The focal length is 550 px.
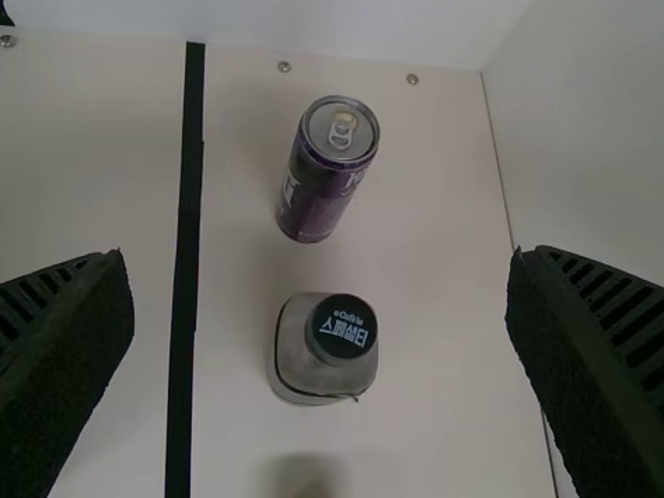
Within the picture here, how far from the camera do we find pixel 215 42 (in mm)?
552

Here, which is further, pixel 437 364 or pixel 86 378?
pixel 437 364

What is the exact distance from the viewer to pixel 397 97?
580mm

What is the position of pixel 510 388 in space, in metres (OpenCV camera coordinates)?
(0.162, 0.126, 0.494)

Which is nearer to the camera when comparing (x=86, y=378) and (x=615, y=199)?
(x=86, y=378)

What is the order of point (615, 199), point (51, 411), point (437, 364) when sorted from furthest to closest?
1. point (437, 364)
2. point (615, 199)
3. point (51, 411)

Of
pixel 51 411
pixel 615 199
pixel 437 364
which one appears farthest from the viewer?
pixel 437 364

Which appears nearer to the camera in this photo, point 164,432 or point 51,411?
point 51,411

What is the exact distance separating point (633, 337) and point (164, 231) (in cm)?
44.3

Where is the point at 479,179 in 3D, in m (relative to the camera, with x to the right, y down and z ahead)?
(0.154, -0.072, 0.565)

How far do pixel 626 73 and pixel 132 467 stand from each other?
18.63 inches

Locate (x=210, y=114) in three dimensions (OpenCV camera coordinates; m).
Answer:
(-0.115, -0.130, 0.528)

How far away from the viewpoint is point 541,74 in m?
0.504

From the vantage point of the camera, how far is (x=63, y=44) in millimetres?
523

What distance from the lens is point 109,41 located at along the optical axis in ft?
1.749

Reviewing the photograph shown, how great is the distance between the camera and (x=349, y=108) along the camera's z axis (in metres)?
0.380

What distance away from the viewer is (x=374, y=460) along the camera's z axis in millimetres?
450

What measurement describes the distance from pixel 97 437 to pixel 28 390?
385 mm

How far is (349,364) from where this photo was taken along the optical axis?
12.26 inches

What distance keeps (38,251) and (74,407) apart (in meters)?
0.417

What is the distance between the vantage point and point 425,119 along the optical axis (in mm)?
577

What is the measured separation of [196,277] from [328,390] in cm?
18.2

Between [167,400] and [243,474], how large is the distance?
3.20 inches
